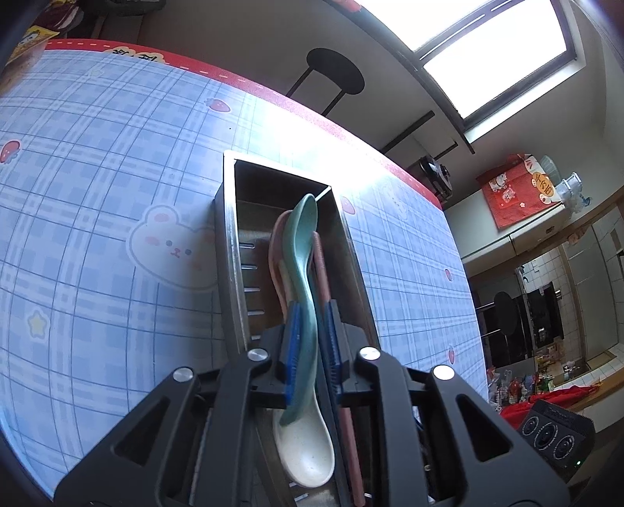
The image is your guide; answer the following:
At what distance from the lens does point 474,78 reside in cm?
91.9

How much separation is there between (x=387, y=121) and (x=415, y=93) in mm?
234

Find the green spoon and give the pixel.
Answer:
(302, 273)

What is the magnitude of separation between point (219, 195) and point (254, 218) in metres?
0.04

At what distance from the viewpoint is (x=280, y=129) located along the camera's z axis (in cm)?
25.7

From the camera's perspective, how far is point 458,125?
47.56 inches

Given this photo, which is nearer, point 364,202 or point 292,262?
point 292,262

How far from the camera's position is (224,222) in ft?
0.40

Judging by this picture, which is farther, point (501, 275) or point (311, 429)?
point (501, 275)

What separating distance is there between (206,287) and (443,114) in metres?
1.46

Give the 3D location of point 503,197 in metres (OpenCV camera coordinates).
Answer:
(1.361, -0.375, 1.274)

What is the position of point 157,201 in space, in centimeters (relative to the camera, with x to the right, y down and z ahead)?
(-10.4, -3.3, 13.6)

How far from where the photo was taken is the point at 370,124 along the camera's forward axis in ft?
3.74

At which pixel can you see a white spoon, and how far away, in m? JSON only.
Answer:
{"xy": [308, 449], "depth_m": 0.097}

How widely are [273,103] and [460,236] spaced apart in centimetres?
171.6

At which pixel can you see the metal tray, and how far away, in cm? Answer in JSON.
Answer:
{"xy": [228, 250], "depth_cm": 11.4}

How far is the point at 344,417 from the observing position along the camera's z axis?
0.464 ft

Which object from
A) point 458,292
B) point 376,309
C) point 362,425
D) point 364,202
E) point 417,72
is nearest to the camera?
point 362,425

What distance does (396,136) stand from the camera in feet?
3.99

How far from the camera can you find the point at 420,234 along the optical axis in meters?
0.38
